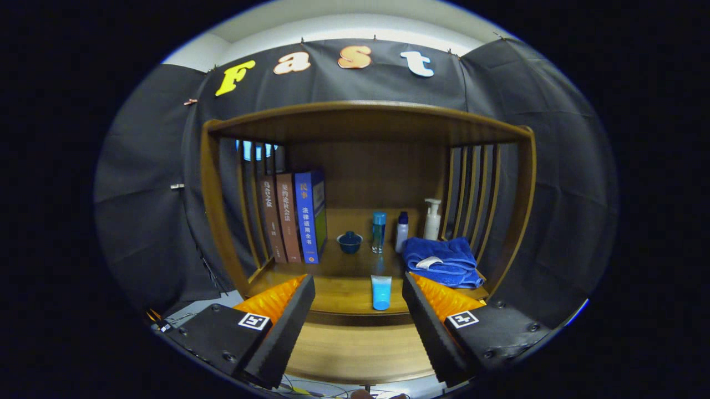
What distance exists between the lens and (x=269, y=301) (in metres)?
0.09

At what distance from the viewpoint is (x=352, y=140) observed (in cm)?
49.8

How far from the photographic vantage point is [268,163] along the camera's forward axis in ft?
1.46

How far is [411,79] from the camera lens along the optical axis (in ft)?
2.55

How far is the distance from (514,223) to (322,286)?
0.44 metres

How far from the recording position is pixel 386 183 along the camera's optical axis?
0.57 metres

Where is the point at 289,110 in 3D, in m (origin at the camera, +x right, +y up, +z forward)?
(-0.091, 0.145, 0.194)

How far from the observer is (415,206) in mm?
585

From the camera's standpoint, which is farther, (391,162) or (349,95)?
(349,95)

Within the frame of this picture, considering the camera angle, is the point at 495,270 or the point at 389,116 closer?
the point at 389,116

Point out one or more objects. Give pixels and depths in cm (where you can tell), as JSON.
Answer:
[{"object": "wooden cabinet", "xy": [365, 119], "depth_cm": 25.6}, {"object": "pale grey floor", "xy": [194, 310]}, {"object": "counter", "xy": [344, 277], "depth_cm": 41.6}]

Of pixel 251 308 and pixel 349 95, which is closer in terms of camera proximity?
pixel 251 308

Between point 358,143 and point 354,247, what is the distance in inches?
14.43

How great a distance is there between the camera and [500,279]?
10.23 inches

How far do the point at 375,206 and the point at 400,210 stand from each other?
85mm

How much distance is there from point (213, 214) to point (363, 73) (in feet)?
3.49

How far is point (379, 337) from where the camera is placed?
0.863ft

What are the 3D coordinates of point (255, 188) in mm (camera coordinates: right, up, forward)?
(-244, 51, 378)
